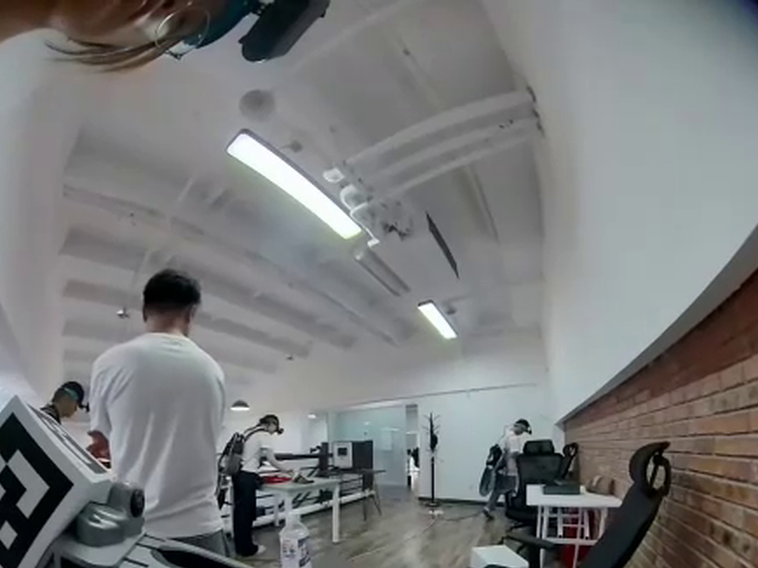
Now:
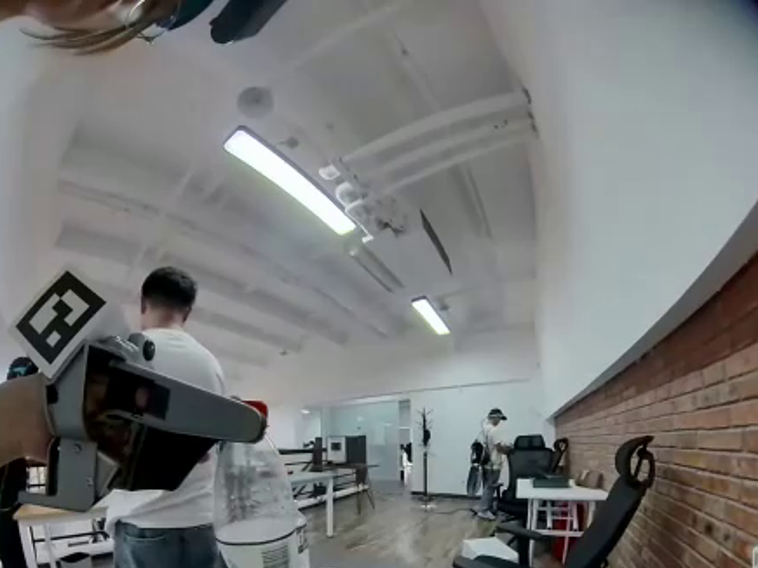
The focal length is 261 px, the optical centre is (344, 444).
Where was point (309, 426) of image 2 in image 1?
[315, 431]
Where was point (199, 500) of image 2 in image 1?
[199, 510]
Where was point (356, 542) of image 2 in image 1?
[362, 549]
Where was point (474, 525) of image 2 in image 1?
[482, 530]
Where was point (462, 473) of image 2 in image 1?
[470, 478]
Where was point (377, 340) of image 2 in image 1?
[383, 345]
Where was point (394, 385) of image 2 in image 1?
[401, 390]
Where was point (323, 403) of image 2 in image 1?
[329, 408]
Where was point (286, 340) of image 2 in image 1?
[292, 345]
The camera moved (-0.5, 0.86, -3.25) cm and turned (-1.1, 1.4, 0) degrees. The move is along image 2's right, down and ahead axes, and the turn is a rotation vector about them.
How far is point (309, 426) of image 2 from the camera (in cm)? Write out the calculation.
Same point in image 1: (315, 431)
Lens distortion: small
Corrected for the turn = (315, 431) rotated by (1.1, -1.4, 0) degrees = (308, 426)
Disparity in x = 308 − 309 = -1 px, too small to triangulate
Depth ≈ 556.5 cm
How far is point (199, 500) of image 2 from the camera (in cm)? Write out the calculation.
Same point in image 1: (199, 510)
Lens distortion: too large to triangulate
Depth ≈ 74.8 cm
